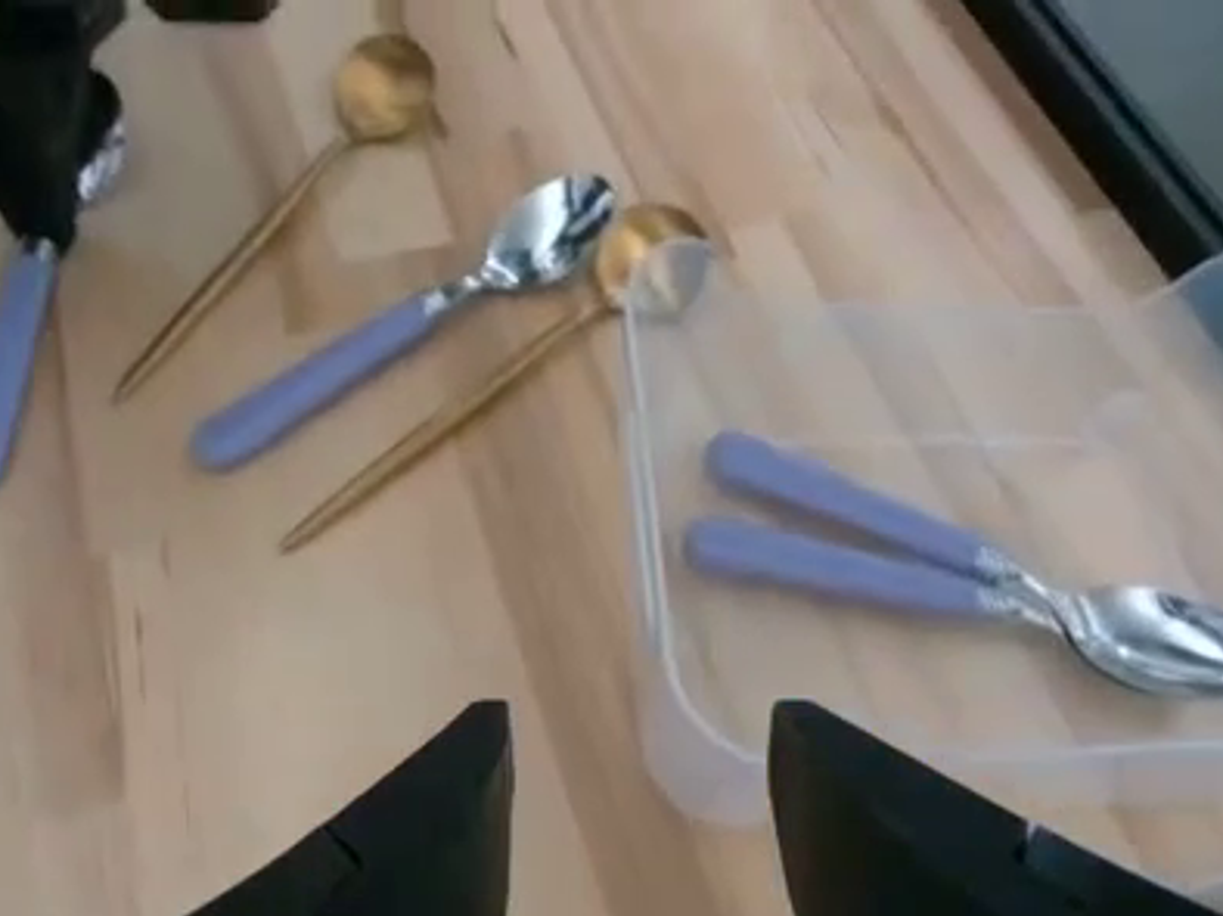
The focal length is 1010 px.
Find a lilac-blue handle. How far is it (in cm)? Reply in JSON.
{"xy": [737, 548], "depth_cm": 29.5}
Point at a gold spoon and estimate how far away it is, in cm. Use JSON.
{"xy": [653, 222], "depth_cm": 33.9}
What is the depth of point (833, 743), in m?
0.093
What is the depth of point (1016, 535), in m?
0.314
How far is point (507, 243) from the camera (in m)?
0.338
